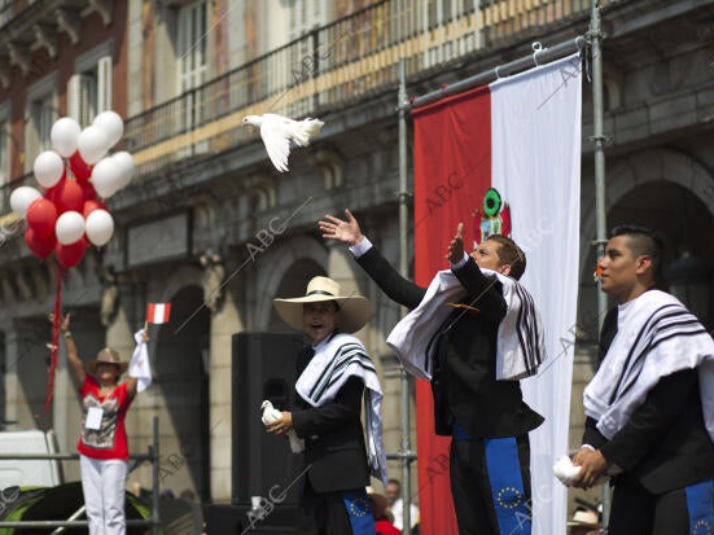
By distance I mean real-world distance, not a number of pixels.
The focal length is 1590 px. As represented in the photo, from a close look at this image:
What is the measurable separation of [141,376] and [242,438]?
1406 mm

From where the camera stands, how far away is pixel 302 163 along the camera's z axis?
58.3 ft

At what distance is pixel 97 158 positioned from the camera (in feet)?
46.8

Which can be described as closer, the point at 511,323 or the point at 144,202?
the point at 511,323

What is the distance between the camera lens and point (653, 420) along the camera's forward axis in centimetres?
535

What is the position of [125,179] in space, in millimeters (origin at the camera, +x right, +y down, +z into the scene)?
(-2086, -792, 14342)

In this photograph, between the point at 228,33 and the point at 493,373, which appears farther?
the point at 228,33

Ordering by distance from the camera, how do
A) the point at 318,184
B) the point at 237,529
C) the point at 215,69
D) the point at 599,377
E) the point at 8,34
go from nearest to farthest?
1. the point at 599,377
2. the point at 237,529
3. the point at 318,184
4. the point at 215,69
5. the point at 8,34

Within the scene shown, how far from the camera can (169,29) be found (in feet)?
73.7

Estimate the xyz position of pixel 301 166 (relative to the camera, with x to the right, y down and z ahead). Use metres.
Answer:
(-0.62, -1.13, 17.82)

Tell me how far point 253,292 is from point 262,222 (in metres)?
1.46

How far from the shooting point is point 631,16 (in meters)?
12.3

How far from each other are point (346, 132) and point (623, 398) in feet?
36.9

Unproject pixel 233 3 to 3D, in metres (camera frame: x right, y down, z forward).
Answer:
(-1.58, -3.40, 20.47)

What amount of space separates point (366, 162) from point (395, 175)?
836 millimetres

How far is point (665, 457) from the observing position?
5.41m

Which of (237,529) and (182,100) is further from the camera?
(182,100)

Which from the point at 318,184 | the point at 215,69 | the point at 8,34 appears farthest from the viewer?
the point at 8,34

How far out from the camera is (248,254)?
19.4m

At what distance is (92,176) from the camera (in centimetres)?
1417

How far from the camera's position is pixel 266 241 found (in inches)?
716

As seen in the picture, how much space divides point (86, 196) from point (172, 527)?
3.48 m

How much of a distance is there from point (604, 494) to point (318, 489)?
1.46m
